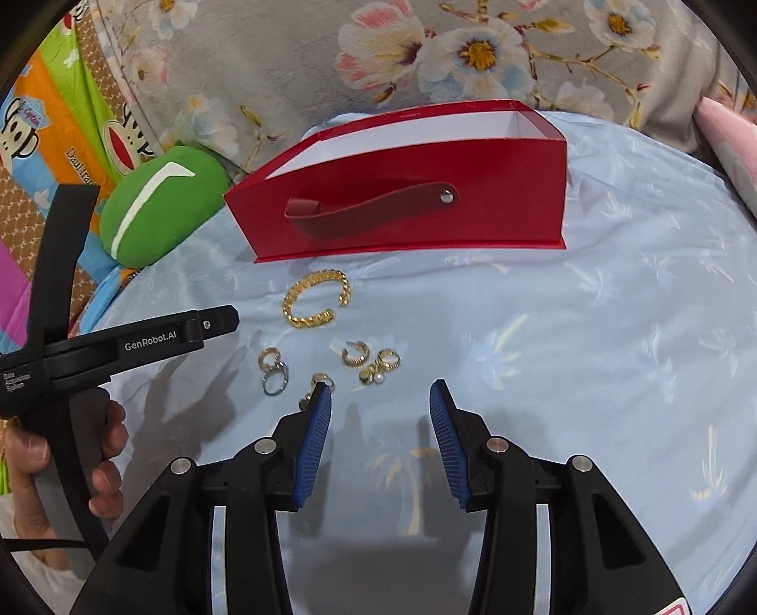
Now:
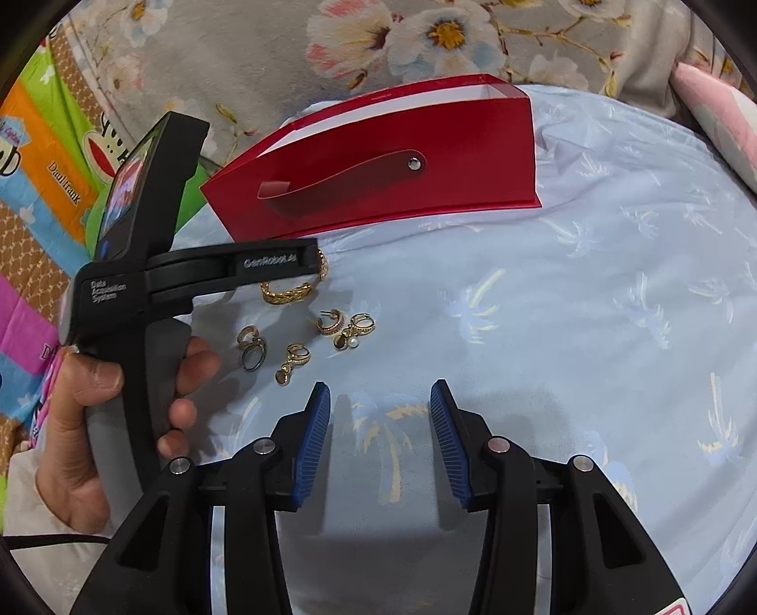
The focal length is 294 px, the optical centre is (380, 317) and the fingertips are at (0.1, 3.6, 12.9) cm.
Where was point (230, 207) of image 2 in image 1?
[253, 219]
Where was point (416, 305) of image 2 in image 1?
[441, 346]
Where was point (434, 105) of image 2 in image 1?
[470, 140]
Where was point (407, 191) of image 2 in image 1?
[435, 221]
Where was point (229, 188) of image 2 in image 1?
[254, 200]
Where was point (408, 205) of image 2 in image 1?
[435, 236]
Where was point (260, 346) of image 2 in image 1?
[283, 371]
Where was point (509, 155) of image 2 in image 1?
[540, 196]
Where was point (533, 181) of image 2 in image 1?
[560, 222]
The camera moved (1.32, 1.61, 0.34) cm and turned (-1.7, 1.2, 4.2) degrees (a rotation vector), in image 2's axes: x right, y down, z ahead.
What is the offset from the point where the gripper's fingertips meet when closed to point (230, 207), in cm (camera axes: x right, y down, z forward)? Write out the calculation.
In image 1: (253, 219)
Lens distortion: too large to triangulate
Estimated depth ≈ 26.7 cm
Right of the camera ≈ -16.0 cm
Down from the camera ≈ -11.7 cm
From the fingertips = (right, down, depth) - fingertips = (-16.0, -11.7, 26.7) - (0.1, 3.6, 12.9) = (-16.1, -15.3, 13.8) cm
Is that point where the fingertips would close? no
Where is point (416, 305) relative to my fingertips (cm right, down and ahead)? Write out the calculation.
In image 1: (441, 346)
Lens distortion: small
Without the rotation = (441, 346) rotated by (1.7, -1.2, -4.2) degrees = (436, 333)
Shift in y = 333 - 305 = 28 px
Pixels from centre = 333 - 317 = 16 px
Depth = (focal length * move down - pixels from centre * move ahead) / shift = (294 * 1.61 - 16 * 0.34) / 28 = (473.34 - 5.44) / 28 = 467.9 / 28 = 16.7 cm
Right of the camera = (x - centre x) * depth / focal length = (416 - 380) * 16.7 / 294 = 2.0 cm
Down from the camera = (y - centre y) * depth / focal length = (305 - 317) * 16.7 / 294 = -0.7 cm
From the fingertips = (right, down, depth) - fingertips = (2.0, -0.7, 16.7) - (0.1, 3.6, 12.9) = (1.9, -4.3, 3.8) cm
Is that point where the fingertips would close? no
